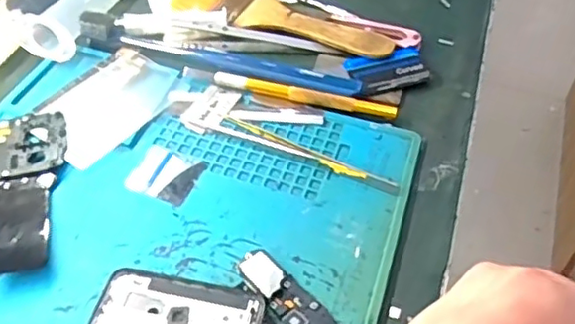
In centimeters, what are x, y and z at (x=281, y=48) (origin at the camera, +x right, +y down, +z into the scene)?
(-0.4, -7.9, 42.6)

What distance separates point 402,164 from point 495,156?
112.4cm

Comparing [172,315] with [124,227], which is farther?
[124,227]

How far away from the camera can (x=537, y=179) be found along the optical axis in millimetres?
1362

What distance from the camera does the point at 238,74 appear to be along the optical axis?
15.66 inches

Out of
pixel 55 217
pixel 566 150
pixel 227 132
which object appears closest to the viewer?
pixel 55 217

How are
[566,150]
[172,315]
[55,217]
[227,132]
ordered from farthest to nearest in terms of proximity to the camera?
[566,150] → [227,132] → [55,217] → [172,315]

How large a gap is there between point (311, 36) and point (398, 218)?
0.16 m

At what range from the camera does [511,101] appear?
1.53 meters

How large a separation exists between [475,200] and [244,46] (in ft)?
3.32

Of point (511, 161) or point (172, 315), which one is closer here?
point (172, 315)

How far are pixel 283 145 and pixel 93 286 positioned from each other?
0.416 ft

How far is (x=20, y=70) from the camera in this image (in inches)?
16.23

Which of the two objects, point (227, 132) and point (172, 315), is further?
point (227, 132)

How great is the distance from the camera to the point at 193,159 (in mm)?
364

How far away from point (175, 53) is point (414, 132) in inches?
6.42

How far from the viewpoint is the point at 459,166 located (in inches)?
14.29

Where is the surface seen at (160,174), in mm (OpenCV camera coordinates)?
(-71, 7, 356)

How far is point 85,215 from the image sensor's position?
33.2cm

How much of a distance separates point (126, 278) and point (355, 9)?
10.46 inches

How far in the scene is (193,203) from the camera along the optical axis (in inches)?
13.42

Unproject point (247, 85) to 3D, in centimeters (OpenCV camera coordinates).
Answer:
(-2.5, -4.8, 39.4)

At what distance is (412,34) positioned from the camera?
0.43m
